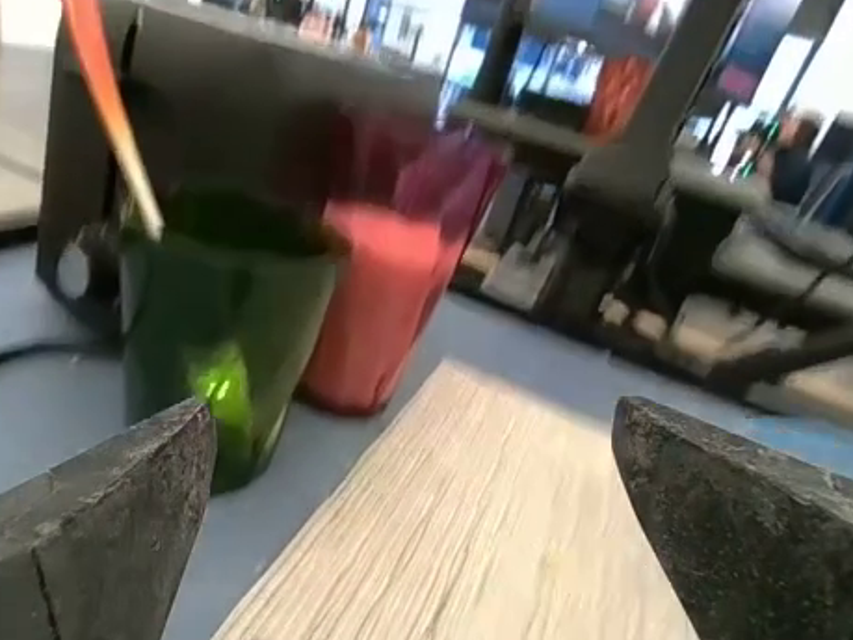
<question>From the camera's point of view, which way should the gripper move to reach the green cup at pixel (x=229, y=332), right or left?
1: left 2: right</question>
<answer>1</answer>
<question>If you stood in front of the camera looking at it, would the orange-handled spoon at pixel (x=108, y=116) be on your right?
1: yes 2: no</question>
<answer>1</answer>
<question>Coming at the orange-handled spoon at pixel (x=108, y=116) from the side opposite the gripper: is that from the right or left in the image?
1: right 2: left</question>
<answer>2</answer>
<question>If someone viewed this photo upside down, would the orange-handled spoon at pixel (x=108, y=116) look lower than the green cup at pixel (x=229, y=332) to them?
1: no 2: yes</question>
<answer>2</answer>
